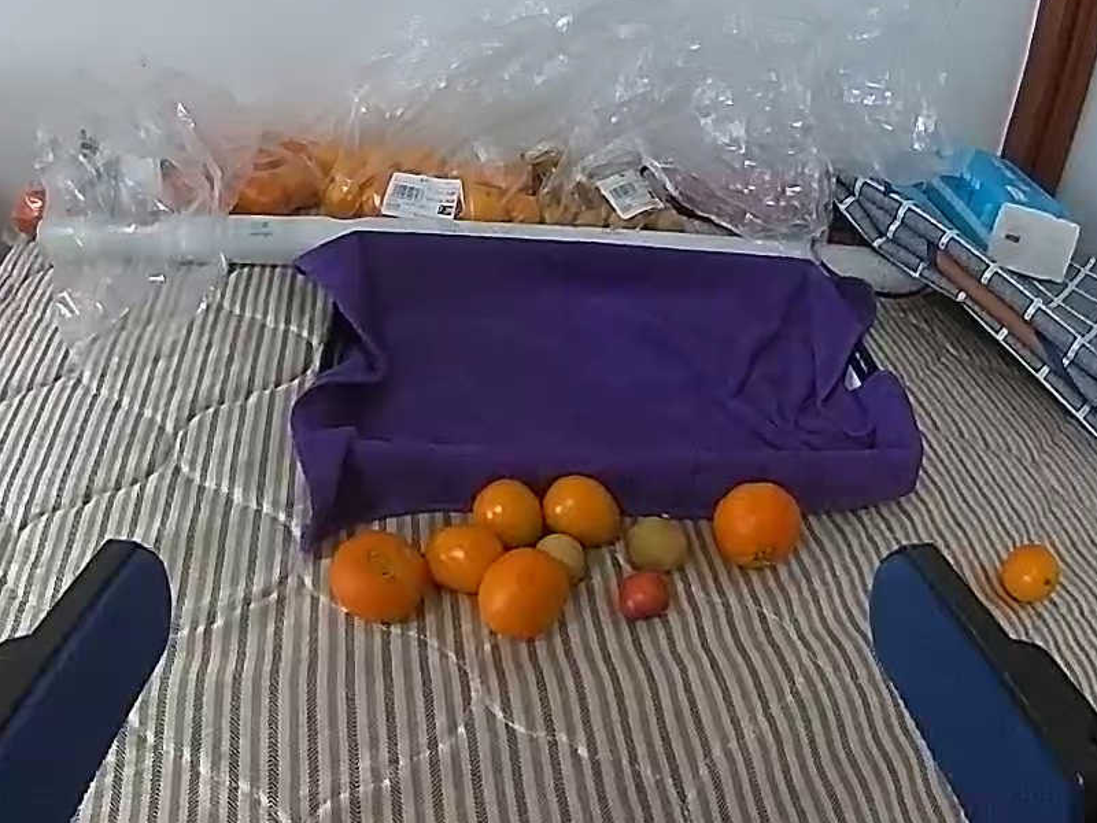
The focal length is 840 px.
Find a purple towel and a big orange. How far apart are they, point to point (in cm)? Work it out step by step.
Purple towel: at (676, 380), depth ≈ 50.5 cm
Big orange: at (524, 590), depth ≈ 33.9 cm
Difference across the image ≈ 11.8 cm
Depth difference = 50.5 − 33.9 = 16.6 cm
Distance = √(difference across the image² + depth difference²) = √(11.8² + 16.6²) = 20.4 cm
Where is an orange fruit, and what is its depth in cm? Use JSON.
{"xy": [760, 521], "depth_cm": 37.8}
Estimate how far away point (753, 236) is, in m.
0.609
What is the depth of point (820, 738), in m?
0.312
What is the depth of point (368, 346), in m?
0.474
